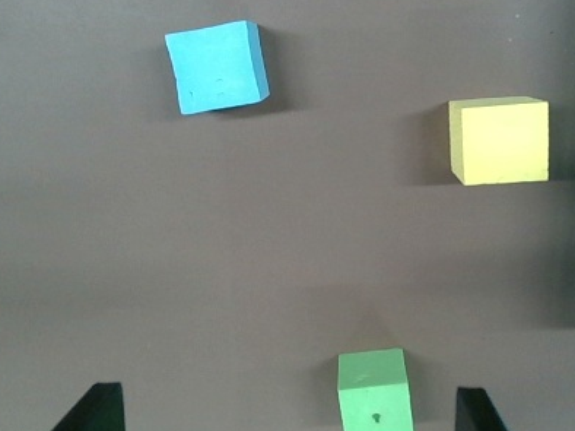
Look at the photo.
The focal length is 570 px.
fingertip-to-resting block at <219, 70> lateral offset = 7.0 centimetres left
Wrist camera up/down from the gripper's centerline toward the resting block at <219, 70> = Up
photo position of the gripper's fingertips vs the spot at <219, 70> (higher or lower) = Lower
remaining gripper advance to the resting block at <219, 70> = 27.4 centimetres
